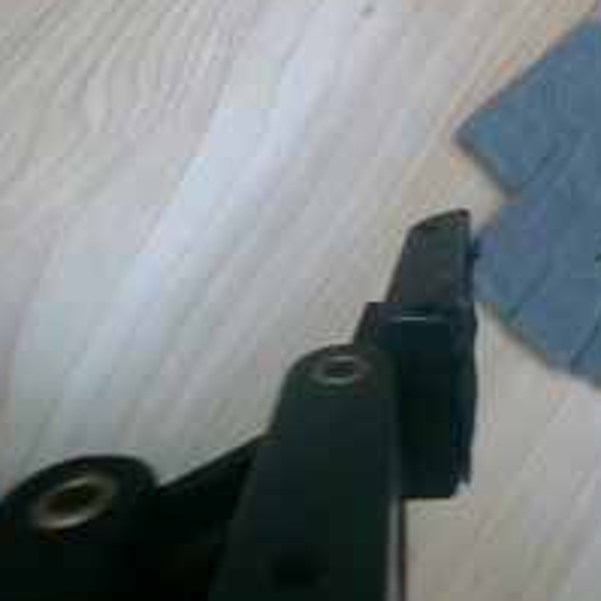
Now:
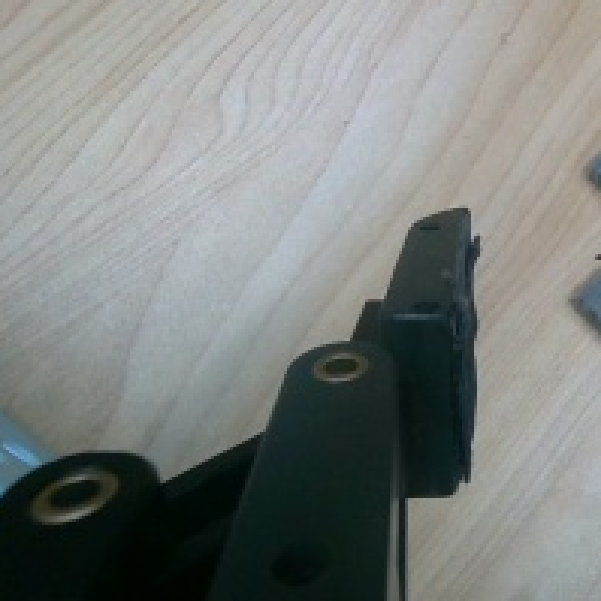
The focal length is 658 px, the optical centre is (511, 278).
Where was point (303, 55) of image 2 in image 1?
[162, 48]
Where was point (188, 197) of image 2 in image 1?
[57, 201]
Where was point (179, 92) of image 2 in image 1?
[40, 97]
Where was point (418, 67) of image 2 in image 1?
[279, 49]
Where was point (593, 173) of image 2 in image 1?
[460, 138]
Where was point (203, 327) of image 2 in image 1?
[82, 325]
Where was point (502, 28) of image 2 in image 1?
out of view
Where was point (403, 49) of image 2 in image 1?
[263, 32]
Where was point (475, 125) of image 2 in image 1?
[340, 101]
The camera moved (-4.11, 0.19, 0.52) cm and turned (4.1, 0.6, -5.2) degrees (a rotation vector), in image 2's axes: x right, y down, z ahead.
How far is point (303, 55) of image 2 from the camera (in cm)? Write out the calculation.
Match in image 1: (162, 48)
Lens distortion: small
Corrected for the turn = (162, 48) rotated by (-4.1, -0.6, 5.2) degrees = (181, 68)
Disparity in x = 181 − 303 = -122 px
Pixels from centre = 181 − 511 = -330 px
Depth = (focal length × move right − pixels from centre × move ahead) ÷ disparity = (658 × (-4.11) − (-330) × 0.52) ÷ (-122) = (-2704.38 − (-171.6)) ÷ (-122) = -2532.78 ÷ (-122) = 20.8 cm
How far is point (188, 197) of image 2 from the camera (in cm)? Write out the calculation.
Match in image 1: (57, 201)
Lens distortion: small
Corrected for the turn = (57, 201) rotated by (-4.1, -0.6, 5.2) degrees = (57, 207)
Disparity in x = 57 − 188 = -131 px
Pixels from centre = 57 − 511 = -454 px
Depth = (focal length × move right − pixels from centre × move ahead) ÷ disparity = (658 × (-4.11) − (-454) × 0.52) ÷ (-131) = (-2704.38 − (-236.08)) ÷ (-131) = -2468.3 ÷ (-131) = 18.8 cm
